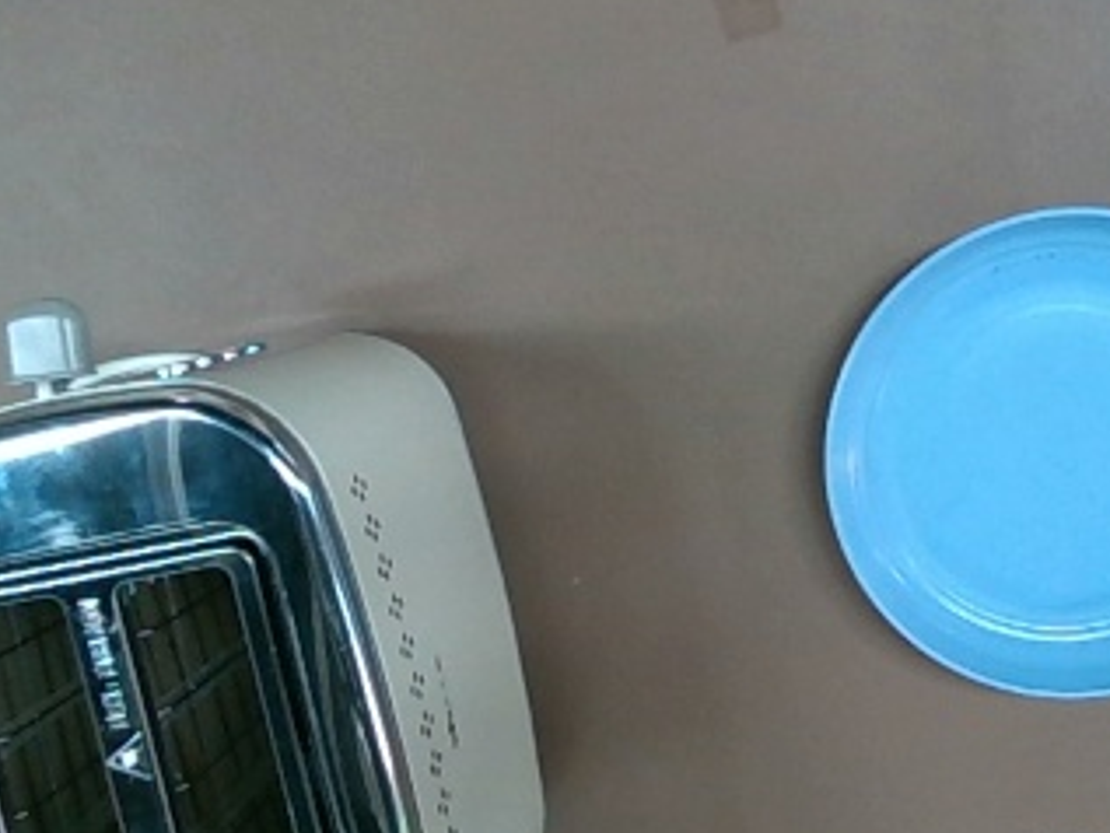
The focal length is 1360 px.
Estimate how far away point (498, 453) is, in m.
0.57
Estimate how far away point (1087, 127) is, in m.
0.55
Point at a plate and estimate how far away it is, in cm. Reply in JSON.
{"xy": [1076, 442], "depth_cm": 55.1}
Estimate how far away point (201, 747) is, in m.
0.41
